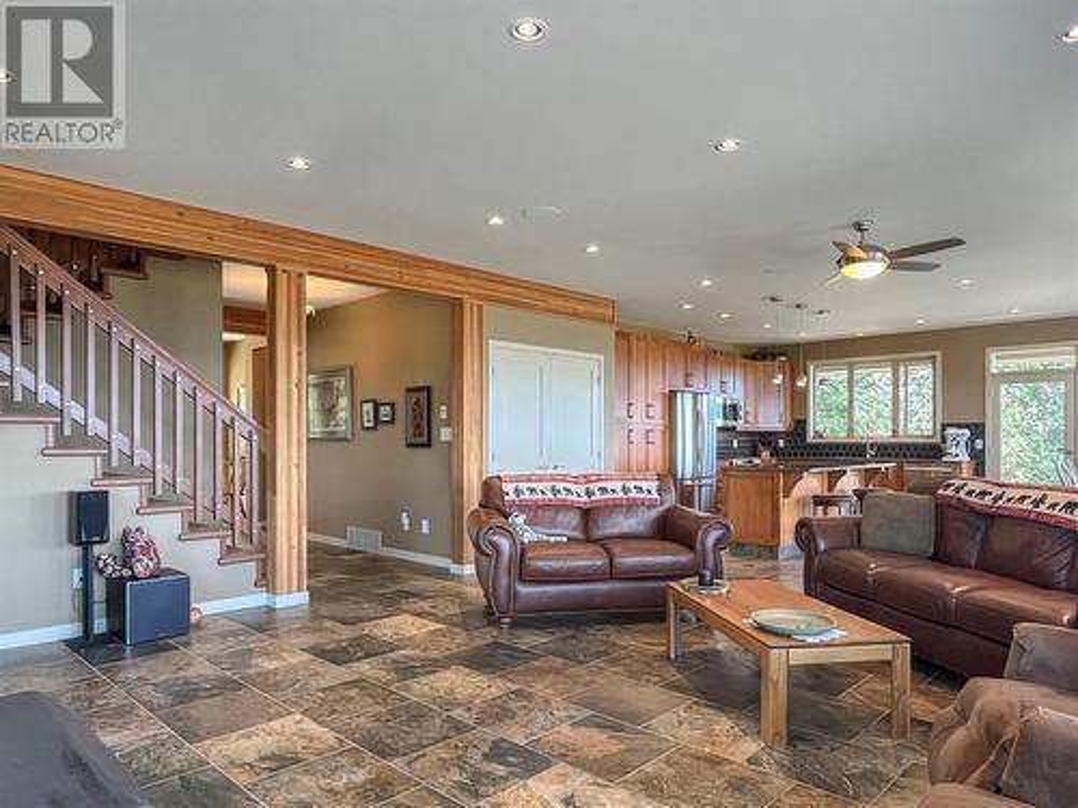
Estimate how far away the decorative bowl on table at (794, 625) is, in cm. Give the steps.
Endpoints: (750, 622), (836, 626)
Real span ≈ 36.5 cm
Apparent span = √((836 − 750)² + (626 − 622)²) = 86 px
Focal length ≈ 700 px
Distance from the camera = focal length × real span / apparent span = 700 × 36.5 / 86 = 297.1 cm
